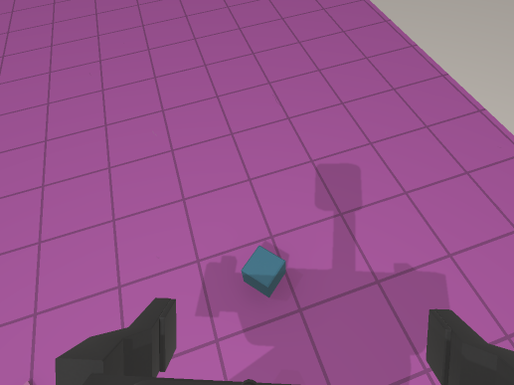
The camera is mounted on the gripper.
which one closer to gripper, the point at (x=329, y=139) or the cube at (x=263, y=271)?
the cube at (x=263, y=271)
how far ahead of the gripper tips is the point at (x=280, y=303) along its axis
3.2 inches
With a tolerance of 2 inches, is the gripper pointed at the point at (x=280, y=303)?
yes
